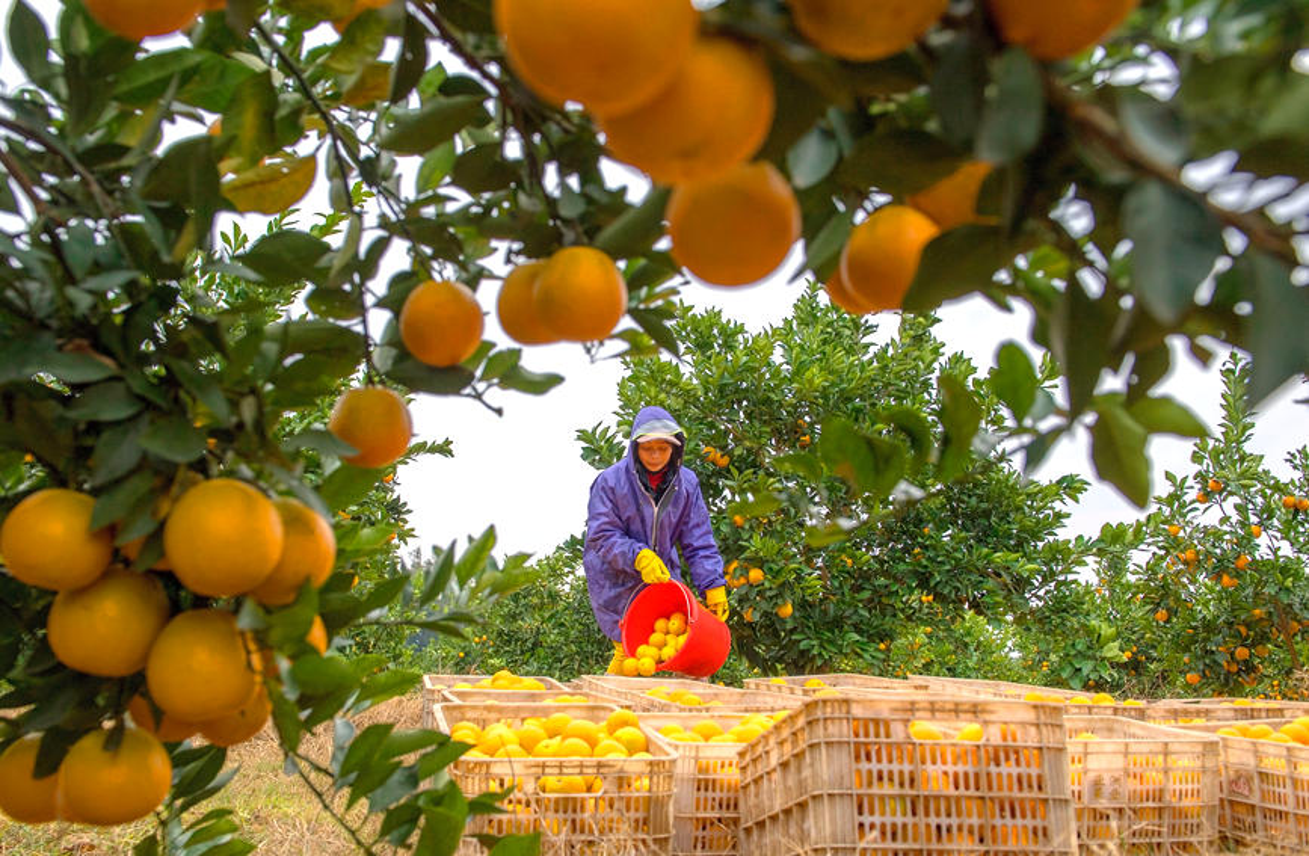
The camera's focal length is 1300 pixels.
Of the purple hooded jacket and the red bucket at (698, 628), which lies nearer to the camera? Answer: the red bucket
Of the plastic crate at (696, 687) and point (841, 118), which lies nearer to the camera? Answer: point (841, 118)
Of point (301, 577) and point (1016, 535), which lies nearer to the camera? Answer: point (301, 577)
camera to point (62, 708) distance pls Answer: about 1.59 m
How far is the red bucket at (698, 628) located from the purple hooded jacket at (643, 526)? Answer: about 1.07 m
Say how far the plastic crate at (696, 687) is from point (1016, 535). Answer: about 2.56 m
